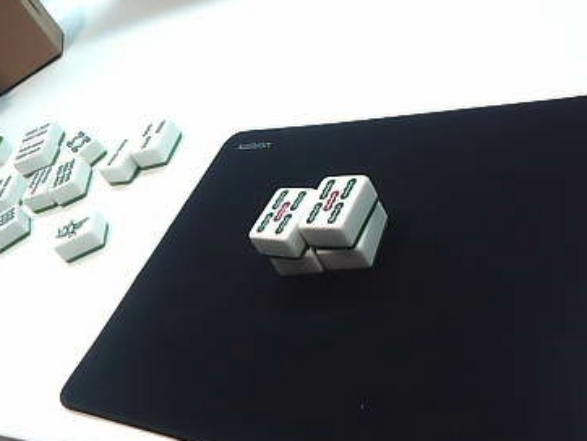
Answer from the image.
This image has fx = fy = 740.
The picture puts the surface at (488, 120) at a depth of 20.4 inches.
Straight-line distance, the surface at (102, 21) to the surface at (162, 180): 20.1 inches.
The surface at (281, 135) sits 24.9 inches from the camera.
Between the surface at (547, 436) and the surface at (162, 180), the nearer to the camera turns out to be the surface at (547, 436).
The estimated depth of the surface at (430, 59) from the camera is 24.1 inches.
